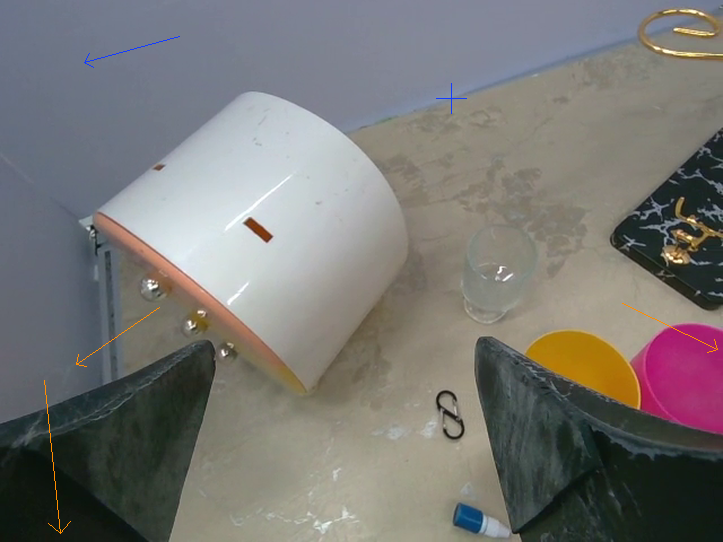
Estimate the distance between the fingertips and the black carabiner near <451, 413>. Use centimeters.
35.3 centimetres.

